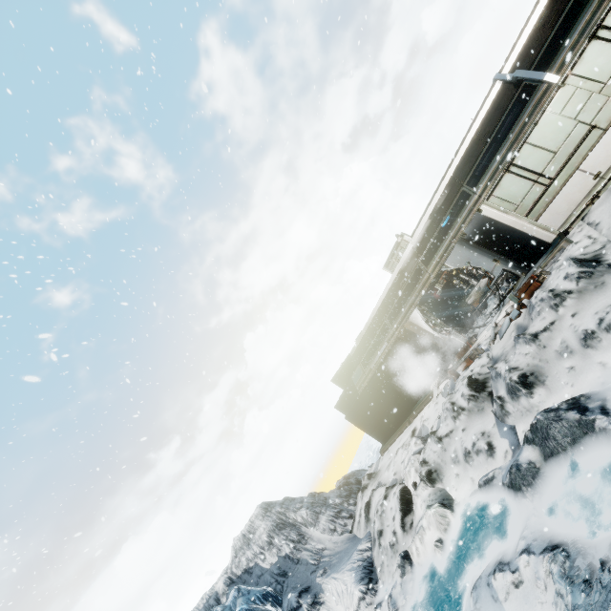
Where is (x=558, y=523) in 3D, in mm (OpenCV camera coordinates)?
(5030, 4346, 6086)

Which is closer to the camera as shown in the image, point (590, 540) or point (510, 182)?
point (590, 540)

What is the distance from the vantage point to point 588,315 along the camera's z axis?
760 centimetres

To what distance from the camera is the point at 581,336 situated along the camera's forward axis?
7.45 metres

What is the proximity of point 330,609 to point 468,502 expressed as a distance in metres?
8.31

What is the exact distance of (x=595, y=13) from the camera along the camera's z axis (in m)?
8.48

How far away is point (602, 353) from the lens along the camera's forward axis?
6988mm

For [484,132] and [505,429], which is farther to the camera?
[484,132]

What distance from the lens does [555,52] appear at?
13.5 meters

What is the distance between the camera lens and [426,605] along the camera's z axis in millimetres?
8586

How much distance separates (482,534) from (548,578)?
3.10 meters

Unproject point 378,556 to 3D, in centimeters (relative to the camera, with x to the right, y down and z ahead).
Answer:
(290, 997, 1215)

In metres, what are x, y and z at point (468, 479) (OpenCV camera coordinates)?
(5.02, 5.38, 9.43)

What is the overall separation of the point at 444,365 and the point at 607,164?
30.7 ft

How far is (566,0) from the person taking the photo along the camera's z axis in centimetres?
972

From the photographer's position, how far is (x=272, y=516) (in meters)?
18.4

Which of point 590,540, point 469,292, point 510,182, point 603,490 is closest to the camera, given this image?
point 590,540

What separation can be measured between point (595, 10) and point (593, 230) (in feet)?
19.7

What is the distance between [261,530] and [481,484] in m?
14.5

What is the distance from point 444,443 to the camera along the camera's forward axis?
1089 centimetres

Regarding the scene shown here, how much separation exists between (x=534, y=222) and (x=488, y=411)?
681cm

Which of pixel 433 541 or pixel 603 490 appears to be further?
pixel 433 541

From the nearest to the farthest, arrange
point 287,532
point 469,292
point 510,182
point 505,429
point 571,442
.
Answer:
point 571,442, point 505,429, point 510,182, point 287,532, point 469,292
